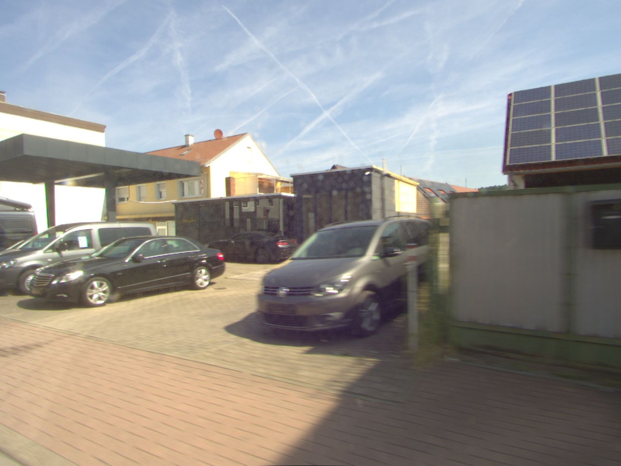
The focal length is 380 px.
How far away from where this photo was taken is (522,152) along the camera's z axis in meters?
16.5

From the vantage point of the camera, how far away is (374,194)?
65.9 ft

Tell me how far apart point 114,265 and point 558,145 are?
17.0 meters

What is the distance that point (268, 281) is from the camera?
17.7 feet

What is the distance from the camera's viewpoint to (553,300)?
11.7 ft

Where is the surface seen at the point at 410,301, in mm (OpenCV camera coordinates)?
(1119, 743, 4270)

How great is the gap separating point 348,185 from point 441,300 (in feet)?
49.0

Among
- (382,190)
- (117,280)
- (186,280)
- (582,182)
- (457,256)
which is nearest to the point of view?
(457,256)

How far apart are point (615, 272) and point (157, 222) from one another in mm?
31766

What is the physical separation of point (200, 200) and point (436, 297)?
64.5 feet

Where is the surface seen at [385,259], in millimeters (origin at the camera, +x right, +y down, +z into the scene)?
(870, 295, 4431)

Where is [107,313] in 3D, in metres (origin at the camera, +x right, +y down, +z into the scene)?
(-3.99, 1.52, 7.39)

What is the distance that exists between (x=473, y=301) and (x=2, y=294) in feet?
36.1

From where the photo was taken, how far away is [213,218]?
2427 cm

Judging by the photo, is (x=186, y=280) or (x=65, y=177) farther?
(x=65, y=177)

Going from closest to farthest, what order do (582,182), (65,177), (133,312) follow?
(133,312)
(582,182)
(65,177)

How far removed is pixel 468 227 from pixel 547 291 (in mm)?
888

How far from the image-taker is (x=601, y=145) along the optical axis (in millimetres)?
15095

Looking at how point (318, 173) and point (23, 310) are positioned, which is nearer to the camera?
point (23, 310)

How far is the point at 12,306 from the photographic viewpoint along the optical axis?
8.24m

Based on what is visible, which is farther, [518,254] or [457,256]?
[457,256]

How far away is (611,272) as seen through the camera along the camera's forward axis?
3342 mm

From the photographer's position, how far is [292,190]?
20.4m
